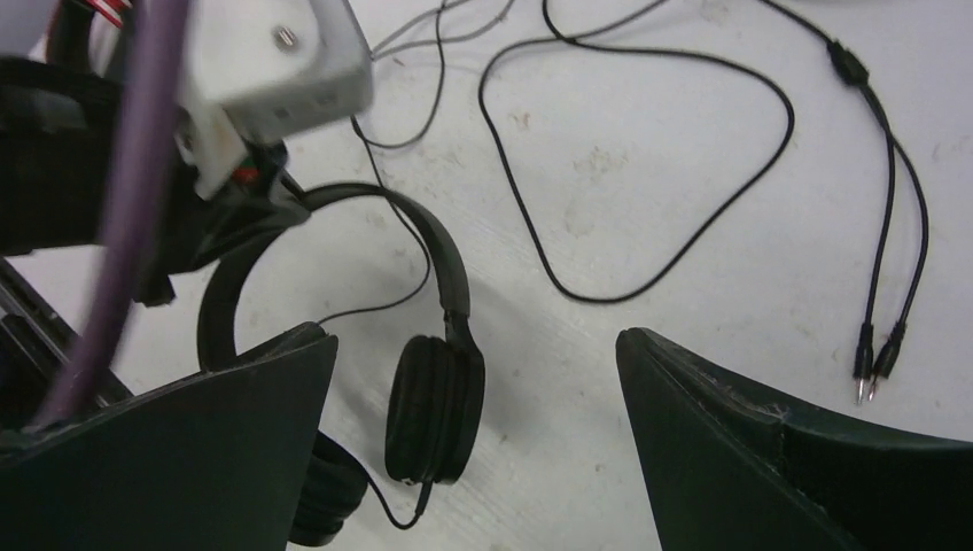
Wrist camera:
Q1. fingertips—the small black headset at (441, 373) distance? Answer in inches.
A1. ~3.6 inches

